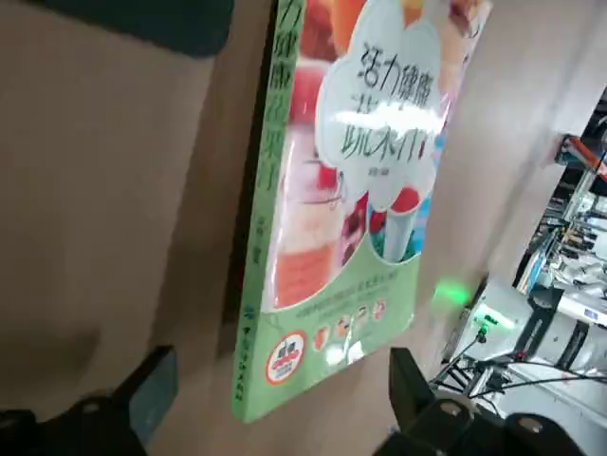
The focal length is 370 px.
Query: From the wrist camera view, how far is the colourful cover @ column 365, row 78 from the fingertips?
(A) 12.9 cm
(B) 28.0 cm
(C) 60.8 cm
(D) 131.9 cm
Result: A
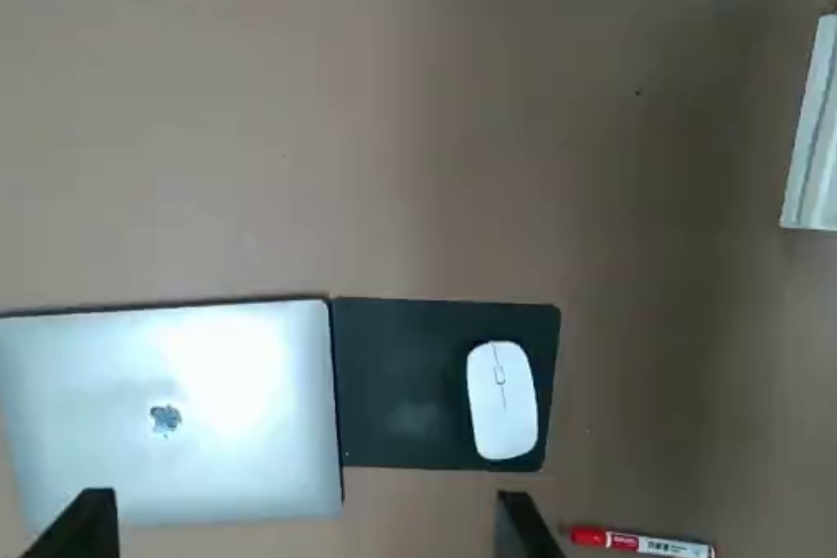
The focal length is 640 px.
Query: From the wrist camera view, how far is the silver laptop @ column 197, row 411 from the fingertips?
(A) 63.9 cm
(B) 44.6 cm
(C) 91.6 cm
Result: B
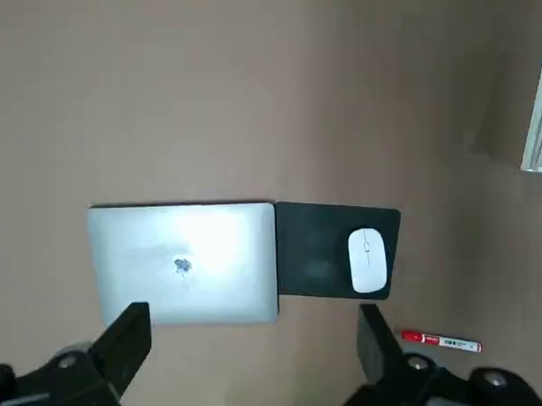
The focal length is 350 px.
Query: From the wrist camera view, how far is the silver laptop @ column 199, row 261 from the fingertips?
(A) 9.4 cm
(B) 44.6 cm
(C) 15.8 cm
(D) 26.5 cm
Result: B
